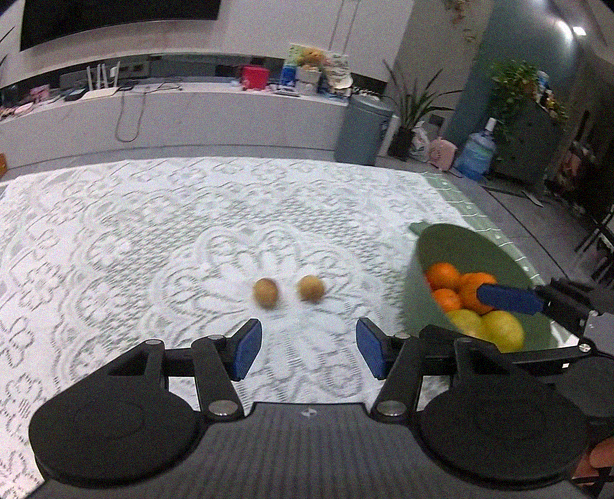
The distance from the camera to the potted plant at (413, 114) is 172.4 cm.
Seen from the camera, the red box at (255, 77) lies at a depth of 132.2 cm.
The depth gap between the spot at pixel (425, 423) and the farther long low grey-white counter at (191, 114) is 119.7 cm.
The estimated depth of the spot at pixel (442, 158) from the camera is 196.0 cm.
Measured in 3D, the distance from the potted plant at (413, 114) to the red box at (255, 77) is 109.4 cm.
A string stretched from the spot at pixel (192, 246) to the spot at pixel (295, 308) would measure 13.9 cm.
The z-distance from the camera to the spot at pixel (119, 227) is 30.2 cm.
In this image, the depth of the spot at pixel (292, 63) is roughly 141.8 cm.
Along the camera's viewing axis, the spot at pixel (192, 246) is 31.2 cm out.
